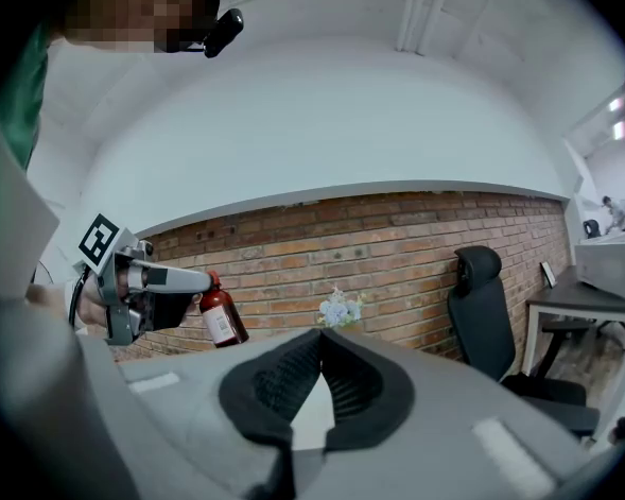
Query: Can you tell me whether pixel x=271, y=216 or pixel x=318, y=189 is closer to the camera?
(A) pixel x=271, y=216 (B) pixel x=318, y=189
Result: (B) pixel x=318, y=189
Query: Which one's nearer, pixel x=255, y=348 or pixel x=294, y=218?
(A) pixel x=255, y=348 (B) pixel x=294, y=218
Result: (A) pixel x=255, y=348
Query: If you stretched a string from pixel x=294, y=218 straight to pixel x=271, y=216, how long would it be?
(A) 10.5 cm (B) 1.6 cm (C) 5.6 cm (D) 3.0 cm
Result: (A) 10.5 cm
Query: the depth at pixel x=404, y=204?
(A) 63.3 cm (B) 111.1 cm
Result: (A) 63.3 cm
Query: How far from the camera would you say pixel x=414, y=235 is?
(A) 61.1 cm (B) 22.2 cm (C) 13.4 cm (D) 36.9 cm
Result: (A) 61.1 cm
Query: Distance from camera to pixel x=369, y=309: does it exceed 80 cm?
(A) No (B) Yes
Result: (A) No
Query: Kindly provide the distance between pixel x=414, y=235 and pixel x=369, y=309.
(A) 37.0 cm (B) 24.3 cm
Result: (A) 37.0 cm
